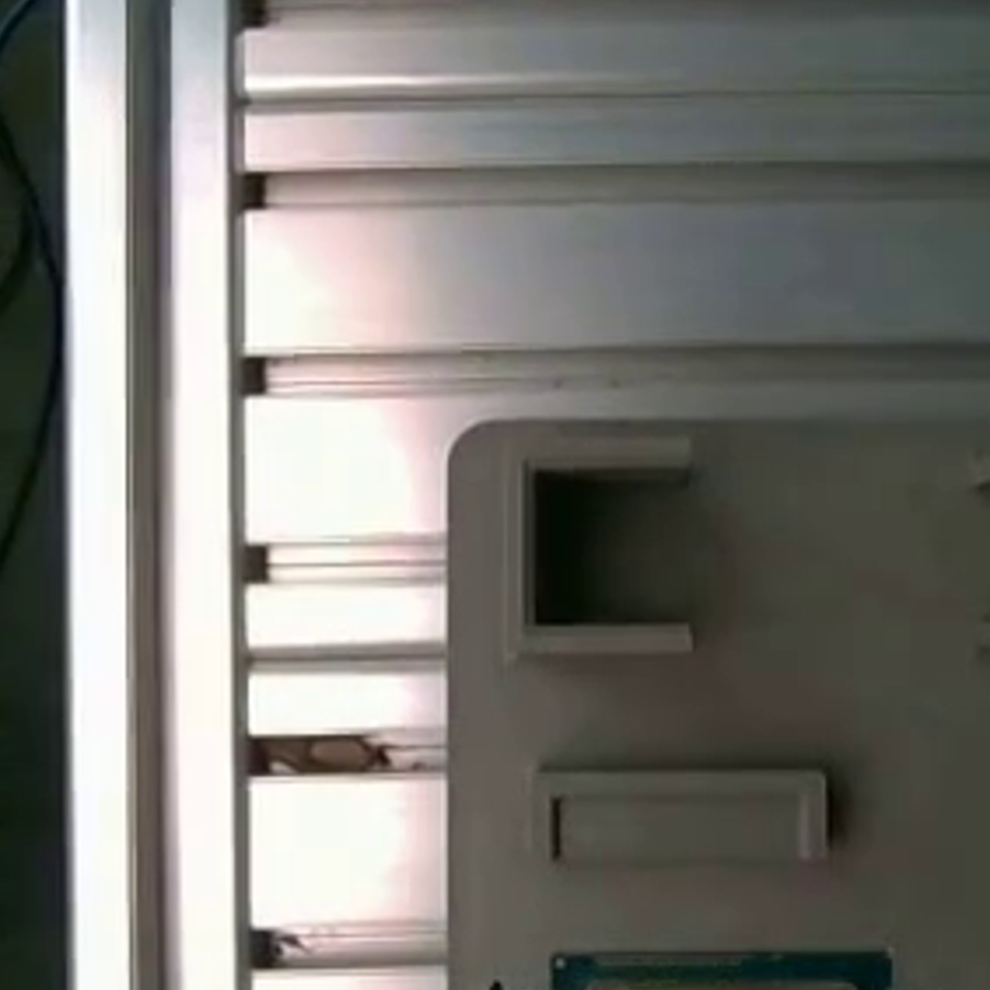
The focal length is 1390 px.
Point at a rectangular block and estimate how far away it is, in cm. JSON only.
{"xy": [596, 816], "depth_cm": 27.1}
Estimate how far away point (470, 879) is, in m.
0.279
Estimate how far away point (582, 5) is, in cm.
29.8
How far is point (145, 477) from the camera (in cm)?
29.1
